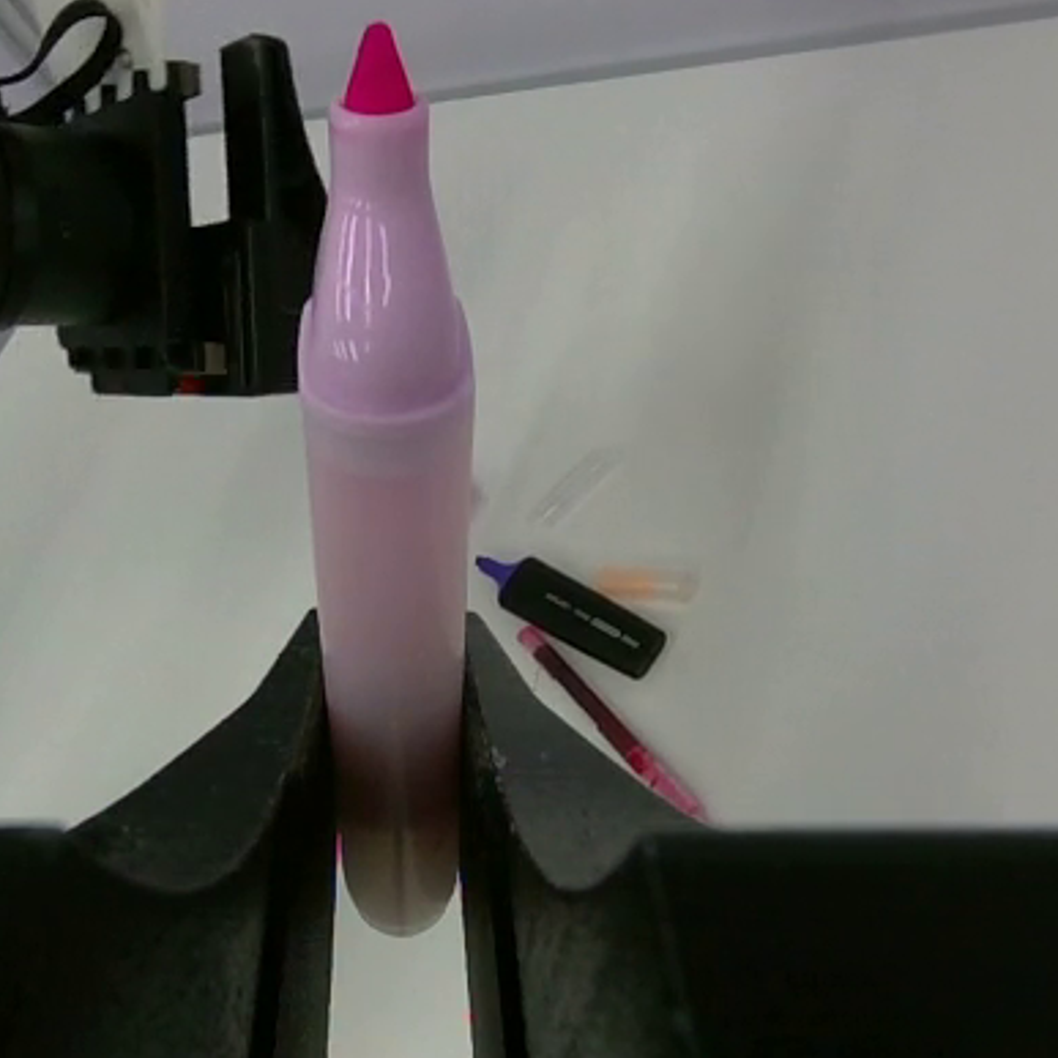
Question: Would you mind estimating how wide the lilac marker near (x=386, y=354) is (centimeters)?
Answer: 1.4 centimeters

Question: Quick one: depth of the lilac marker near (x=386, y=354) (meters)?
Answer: 0.082 meters

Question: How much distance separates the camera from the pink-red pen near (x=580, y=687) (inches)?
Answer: 17.5 inches

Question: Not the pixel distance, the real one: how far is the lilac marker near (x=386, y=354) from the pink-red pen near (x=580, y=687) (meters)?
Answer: 0.381 meters

